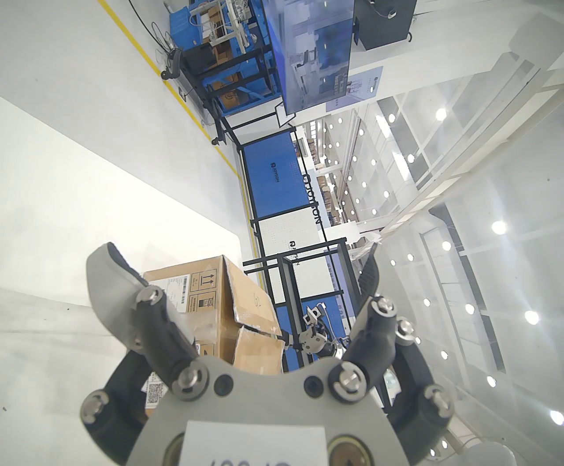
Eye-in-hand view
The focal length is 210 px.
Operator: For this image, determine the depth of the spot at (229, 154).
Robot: 131.9in, roughly.
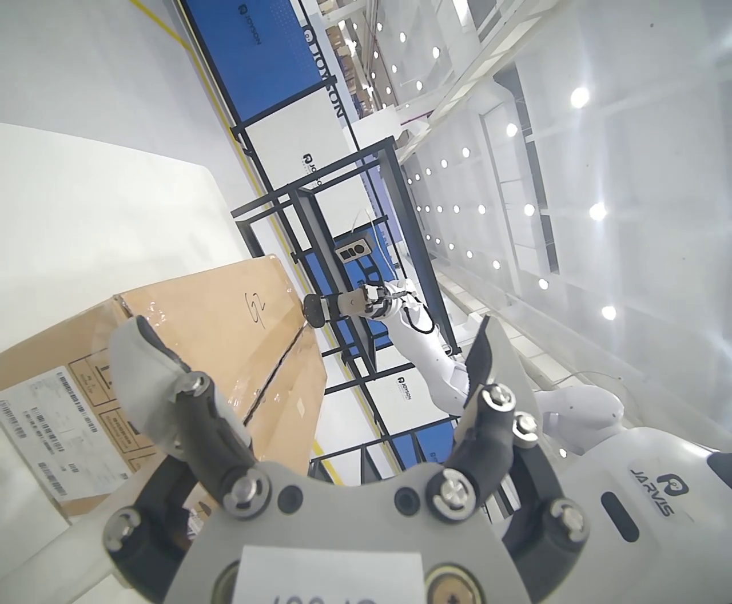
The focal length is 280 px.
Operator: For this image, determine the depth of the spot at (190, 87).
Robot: 84.1in, roughly.
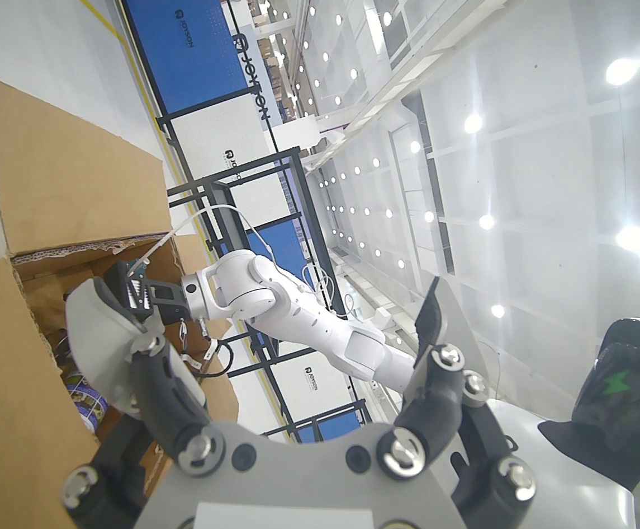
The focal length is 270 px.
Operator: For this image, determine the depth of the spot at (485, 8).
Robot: 133.6in, roughly.
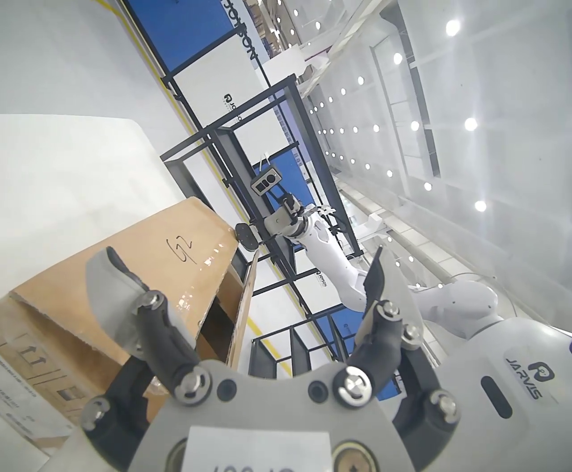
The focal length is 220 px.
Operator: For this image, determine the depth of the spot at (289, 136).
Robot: 112.0in, roughly.
